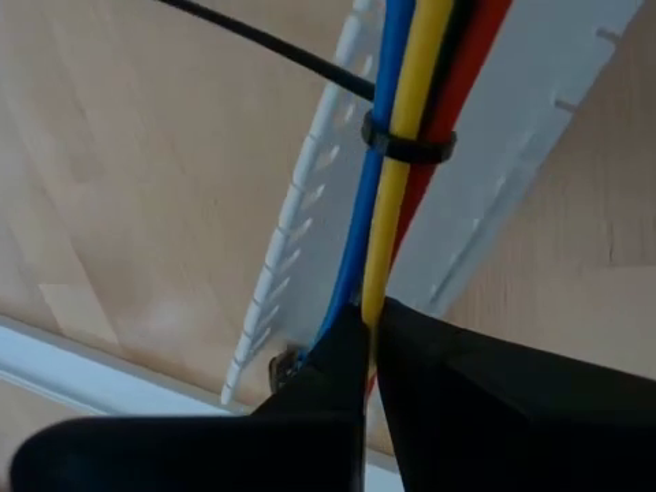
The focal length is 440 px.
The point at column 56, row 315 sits 0.255 m from the camera.
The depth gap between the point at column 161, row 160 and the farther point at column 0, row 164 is 0.036 m.
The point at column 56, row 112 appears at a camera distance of 0.188 m.
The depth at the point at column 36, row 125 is 0.196 m.
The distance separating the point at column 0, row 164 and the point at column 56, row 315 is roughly 0.089 m.
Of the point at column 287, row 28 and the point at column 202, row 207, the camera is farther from the point at column 202, row 207.
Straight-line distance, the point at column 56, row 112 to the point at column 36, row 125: 0.016 m.
